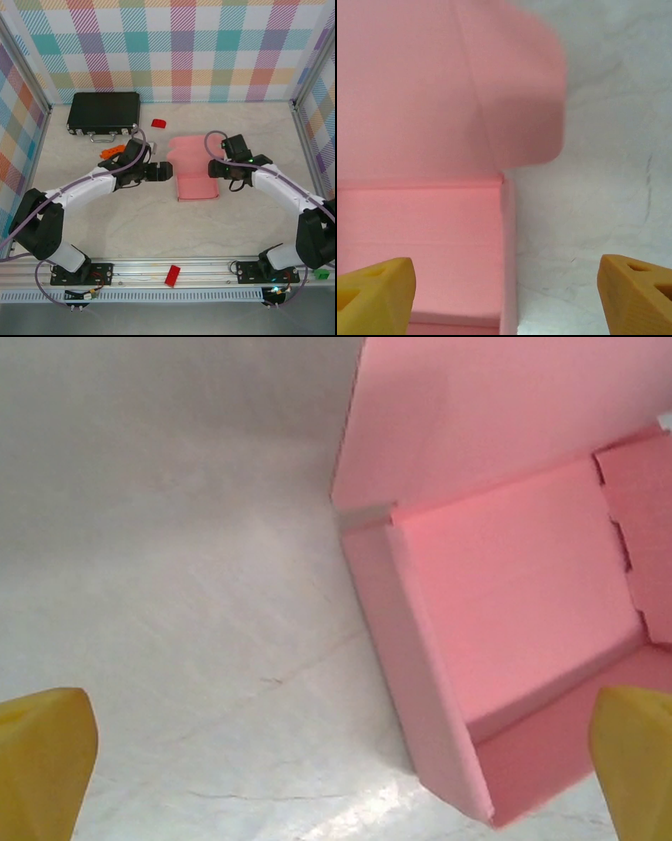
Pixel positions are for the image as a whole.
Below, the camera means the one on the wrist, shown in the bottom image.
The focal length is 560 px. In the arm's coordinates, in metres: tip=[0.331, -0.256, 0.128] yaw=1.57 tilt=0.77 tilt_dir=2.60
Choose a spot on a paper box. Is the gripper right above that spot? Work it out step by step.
Paper box: pixel (524, 590)
Where the gripper would land: (196, 665)
Offset right in the image ≈ 0.144 m
Offset up in the image ≈ 0.026 m
Image right, in the arm's axes = (cos(yaw), sin(yaw)) = (cos(1.57), sin(1.57)) = (0.001, 1.000)
Image up, in the arm's axes = (-sin(yaw), cos(yaw)) = (-1.000, 0.001)
Move = offset right * image right + offset up * image up = 0.144 * (0.001, 1.000) + 0.026 * (-1.000, 0.001) = (-0.026, 0.144) m
New position = tip + move = (0.331, -0.256) + (-0.026, 0.144) = (0.305, -0.112) m
Distance to move = sqrt((-0.026)^2 + 0.144^2) = 0.146 m
Lined up (within 0.02 m)? 0.146 >= 0.02, so no
